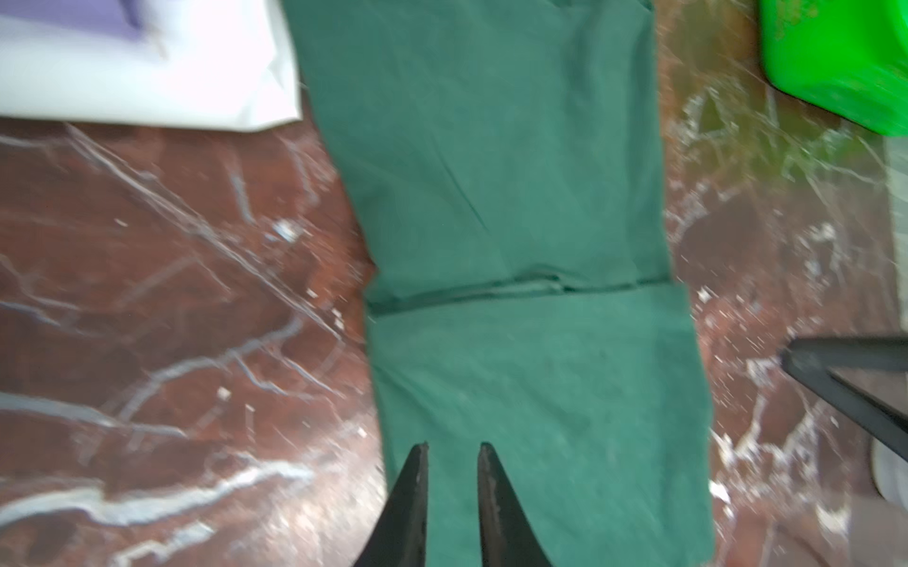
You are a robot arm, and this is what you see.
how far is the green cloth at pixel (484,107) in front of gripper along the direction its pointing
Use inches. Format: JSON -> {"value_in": 6.6}
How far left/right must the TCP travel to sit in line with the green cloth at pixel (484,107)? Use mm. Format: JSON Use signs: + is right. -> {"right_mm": 23}
